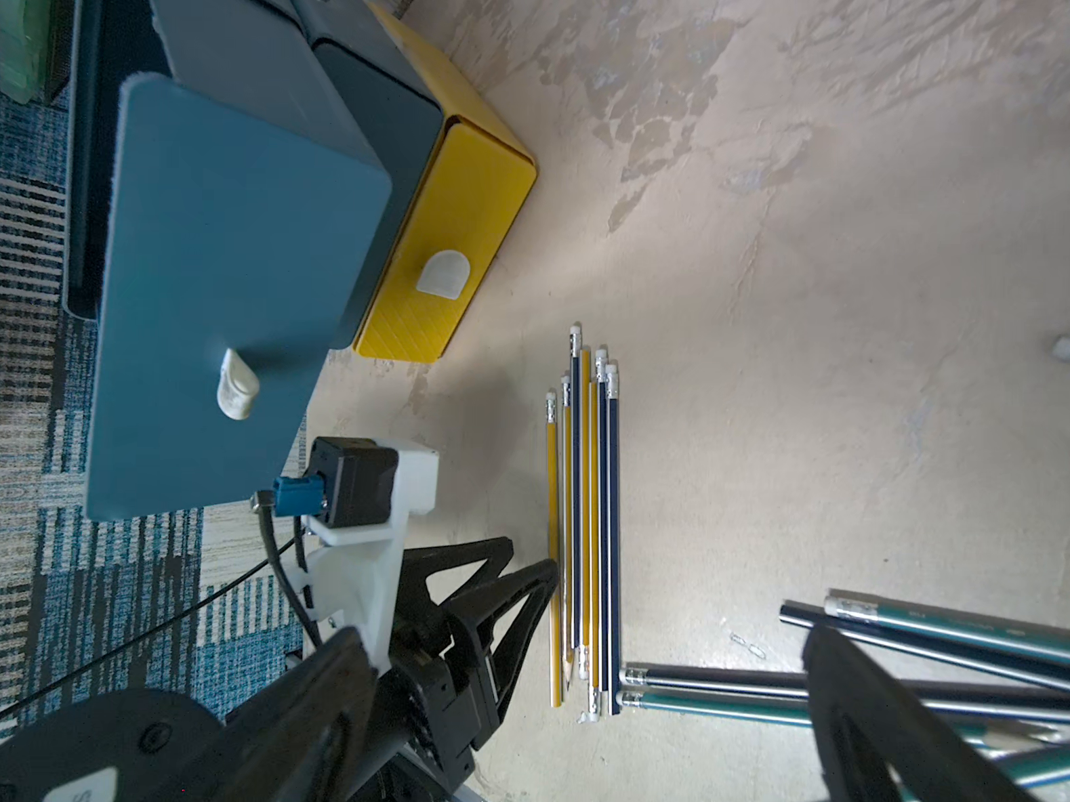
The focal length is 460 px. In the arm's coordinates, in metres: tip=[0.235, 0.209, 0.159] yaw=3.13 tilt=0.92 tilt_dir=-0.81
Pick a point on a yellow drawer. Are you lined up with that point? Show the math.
Yellow drawer: at (482, 176)
Spot straight below the gripper: (809, 558)
Error right in the picture ≈ -0.178 m
Error up in the picture ≈ 0.217 m
Picture right, in the arm's axes = (cos(yaw), sin(yaw)) = (cos(3.13), sin(3.13)) = (-1.000, 0.012)
Picture up, in the arm's axes = (-sin(yaw), cos(yaw)) = (-0.012, -1.000)
Move = error right × picture right + error up × picture up = -0.178 × (-1.000, 0.012) + 0.217 × (-0.012, -1.000) = (0.175, -0.219) m
New position = tip + move = (0.235, 0.209) + (0.175, -0.219) = (0.410, -0.010) m
Length of the move = √(0.175² + (-0.219)²) = 0.280 m
Lined up (within 0.02 m)? 0.280 ≥ 0.02, so no
